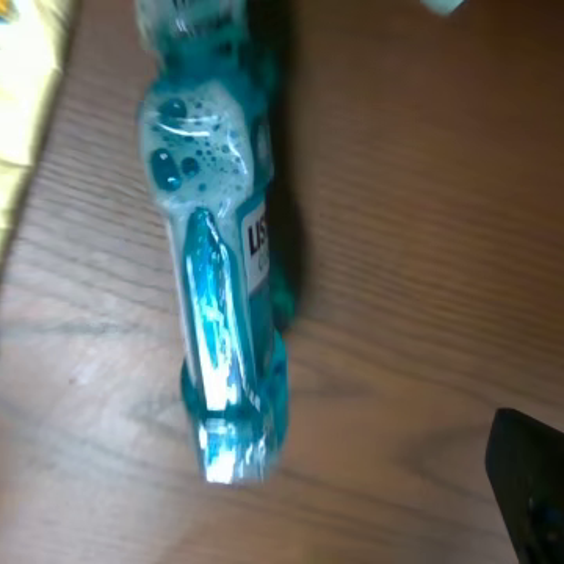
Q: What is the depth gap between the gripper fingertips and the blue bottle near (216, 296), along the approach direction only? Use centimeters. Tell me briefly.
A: 6.6 cm more.
